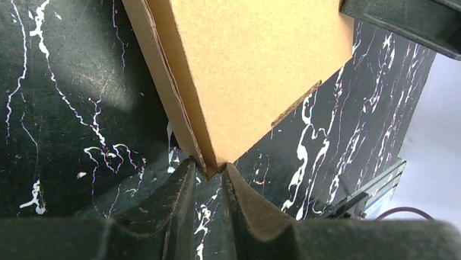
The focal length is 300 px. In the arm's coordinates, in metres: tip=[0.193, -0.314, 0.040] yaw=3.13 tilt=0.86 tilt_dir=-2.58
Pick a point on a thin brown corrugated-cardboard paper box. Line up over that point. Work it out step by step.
Thin brown corrugated-cardboard paper box: pixel (240, 28)
Going straight down, the gripper lands at: (177, 150)
Gap right in the picture ≈ 0.009 m
Gap up in the picture ≈ 0.066 m
Picture right, in the arm's axes = (cos(yaw), sin(yaw)) = (cos(3.13), sin(3.13)) = (-1.000, 0.012)
Picture up, in the arm's axes = (-sin(yaw), cos(yaw)) = (-0.012, -1.000)
Move = gap right × picture right + gap up × picture up = 0.009 × (-1.000, 0.012) + 0.066 × (-0.012, -1.000) = (-0.010, -0.066) m
Target = tip + move = (0.193, -0.314) + (-0.010, -0.066) = (0.183, -0.380) m
Distance to move = √((-0.010)² + (-0.066)²) = 0.067 m
Lined up before the move (within 0.02 m)? 0.067 ≥ 0.02, so no
